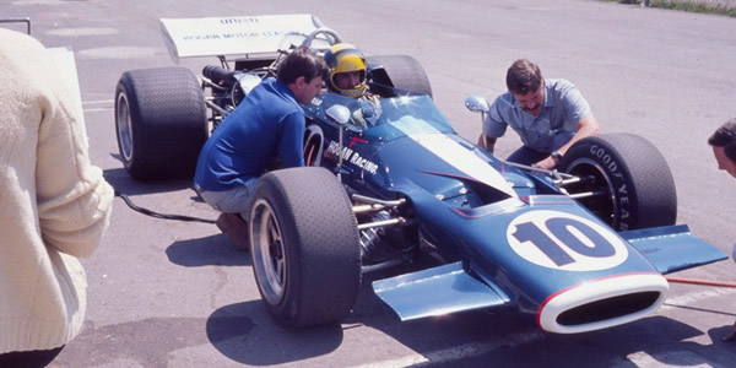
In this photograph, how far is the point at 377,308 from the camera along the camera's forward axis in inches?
178

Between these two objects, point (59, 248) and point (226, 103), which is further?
point (226, 103)

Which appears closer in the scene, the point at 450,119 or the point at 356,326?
the point at 356,326

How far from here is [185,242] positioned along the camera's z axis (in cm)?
557

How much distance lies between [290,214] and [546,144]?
2.55m

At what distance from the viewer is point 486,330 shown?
14.0ft

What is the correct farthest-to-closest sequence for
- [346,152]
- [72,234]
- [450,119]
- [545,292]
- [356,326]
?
[450,119] > [346,152] > [356,326] > [545,292] > [72,234]

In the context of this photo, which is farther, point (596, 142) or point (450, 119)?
point (450, 119)

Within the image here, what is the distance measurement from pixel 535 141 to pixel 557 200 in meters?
1.72

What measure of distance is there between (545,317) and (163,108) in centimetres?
389

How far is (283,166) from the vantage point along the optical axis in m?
5.04

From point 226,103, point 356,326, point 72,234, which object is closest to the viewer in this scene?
point 72,234

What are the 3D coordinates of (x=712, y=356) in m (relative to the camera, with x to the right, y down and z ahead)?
(1.66, 0.83, 4.01)

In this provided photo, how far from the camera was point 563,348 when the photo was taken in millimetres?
4070

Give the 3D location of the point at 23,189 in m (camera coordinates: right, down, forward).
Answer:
(-0.84, 0.01, 2.04)

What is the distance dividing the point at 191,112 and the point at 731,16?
1663cm

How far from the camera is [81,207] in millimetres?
2186

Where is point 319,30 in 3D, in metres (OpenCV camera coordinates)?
(-0.40, -1.28, 6.93)

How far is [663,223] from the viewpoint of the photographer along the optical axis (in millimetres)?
4738

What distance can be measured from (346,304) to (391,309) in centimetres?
39

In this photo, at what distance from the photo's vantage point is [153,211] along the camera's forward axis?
6.15m

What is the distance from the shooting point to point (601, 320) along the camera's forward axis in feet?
11.9

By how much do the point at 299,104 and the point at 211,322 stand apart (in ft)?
5.90
